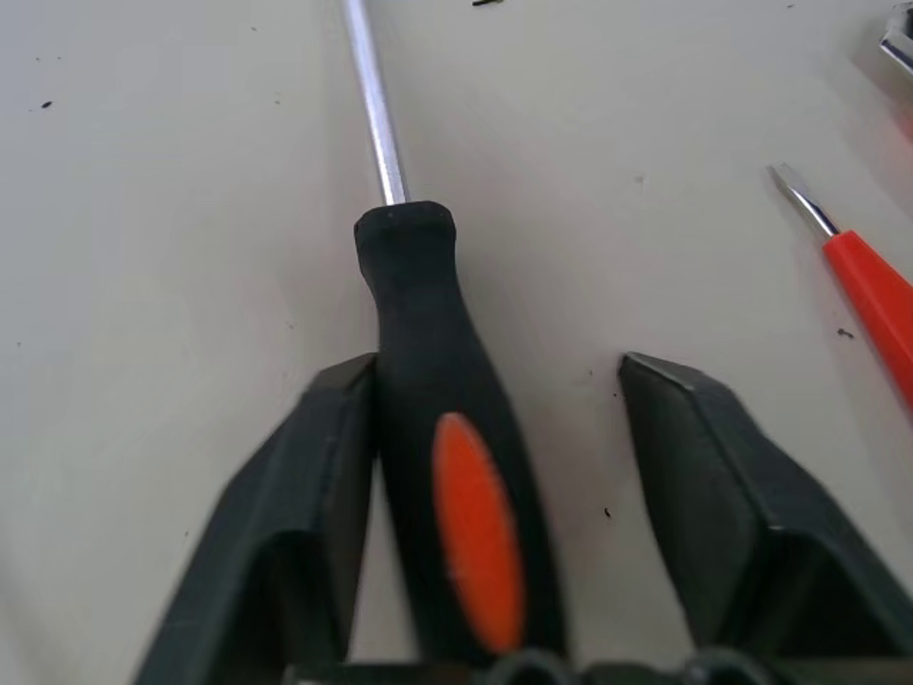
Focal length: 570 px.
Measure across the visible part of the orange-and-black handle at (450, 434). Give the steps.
Real size ≈ 2.1 cm
Edges: (379, 449), (515, 421)
Size in the image = √((515 − 379)² + (449 − 421)²) = 139 px
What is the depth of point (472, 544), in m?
0.072
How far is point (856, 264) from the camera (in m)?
0.103
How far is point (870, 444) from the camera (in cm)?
9.5
